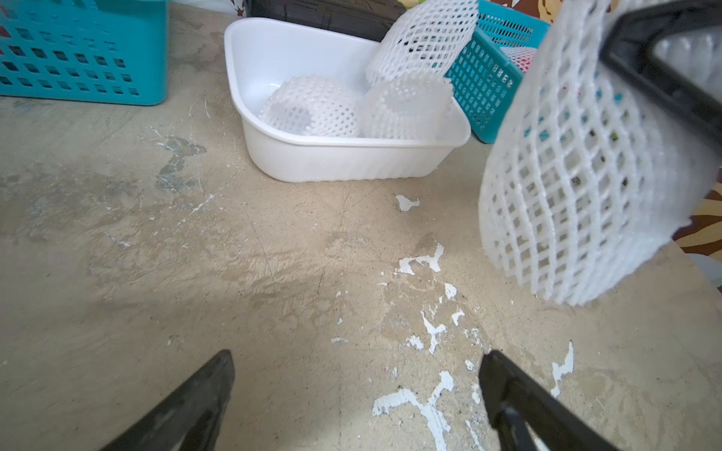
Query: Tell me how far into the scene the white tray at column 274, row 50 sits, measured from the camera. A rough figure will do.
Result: roughly 27 centimeters
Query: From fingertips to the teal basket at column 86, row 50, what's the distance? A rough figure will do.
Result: roughly 27 centimeters
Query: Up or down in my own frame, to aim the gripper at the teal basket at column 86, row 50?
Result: up
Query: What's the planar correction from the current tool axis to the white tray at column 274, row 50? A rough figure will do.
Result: 9 centimeters to the left, 12 centimeters up
